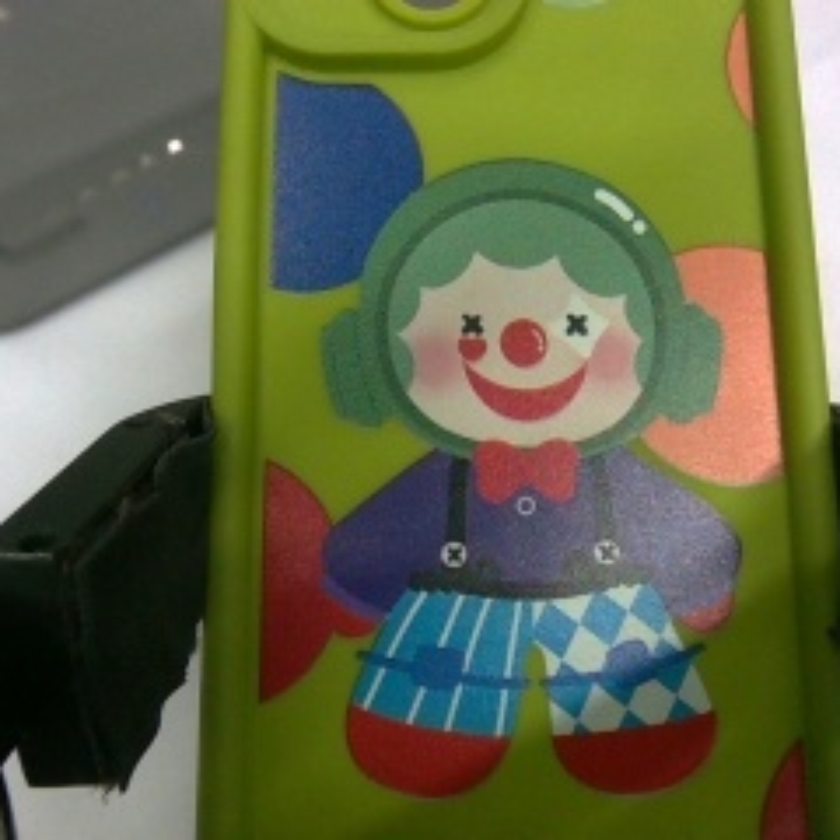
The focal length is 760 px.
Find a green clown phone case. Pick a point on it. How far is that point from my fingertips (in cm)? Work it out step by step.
Where the fingertips would meet: at (509, 470), depth ≈ 11.4 cm
Green clown phone case: at (519, 652), depth ≈ 8.3 cm
Forward = object depth - fingertip depth = 8.3 - 11.4 = -3.1 cm
Right of the fingertips ≈ -0.1 cm
Down from the fingertips ≈ 1.8 cm
Distance = √(forward² + right² + down²) = √((-3.1)² + (-0.1)² + 1.8²) = 3.6 cm
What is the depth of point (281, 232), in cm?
9.1
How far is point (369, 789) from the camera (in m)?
0.081
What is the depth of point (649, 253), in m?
0.090
